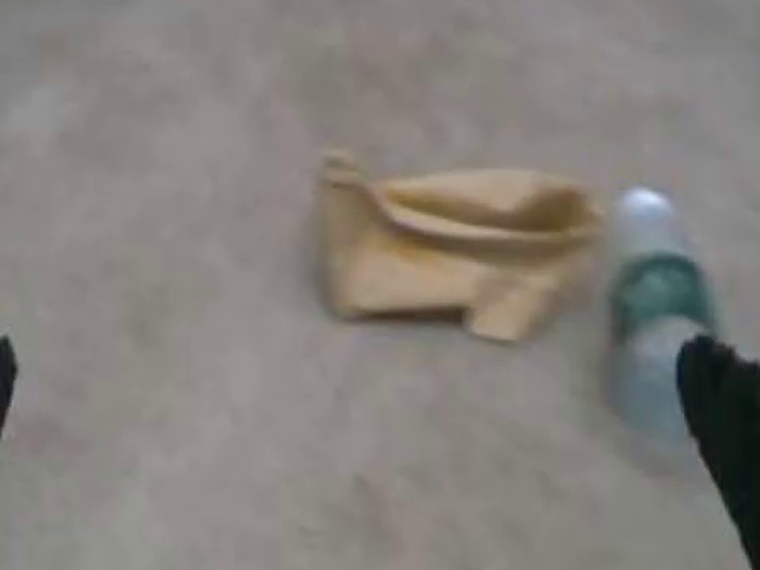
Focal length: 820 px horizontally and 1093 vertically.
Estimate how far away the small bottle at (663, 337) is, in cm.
49.5
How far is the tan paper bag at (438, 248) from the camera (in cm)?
54.3
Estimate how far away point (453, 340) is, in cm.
53.7
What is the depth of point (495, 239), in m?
0.529
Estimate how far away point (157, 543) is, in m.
0.427
